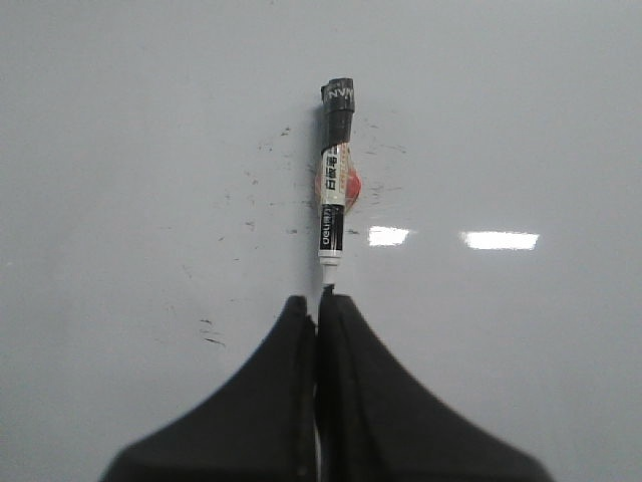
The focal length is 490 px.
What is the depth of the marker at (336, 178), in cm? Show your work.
Real span ≈ 12.8 cm
Endpoints: (334, 283), (338, 79)
Span in pixels = √((338 − 334)² + (283 − 79)²) = 204 px
Distance from the camera = focal length × real span ÷ span in pixels = 490 × 12.8 ÷ 204 = 30.7 cm
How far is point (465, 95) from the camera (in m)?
0.330
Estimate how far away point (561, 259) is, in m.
0.320
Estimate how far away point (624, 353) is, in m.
0.314
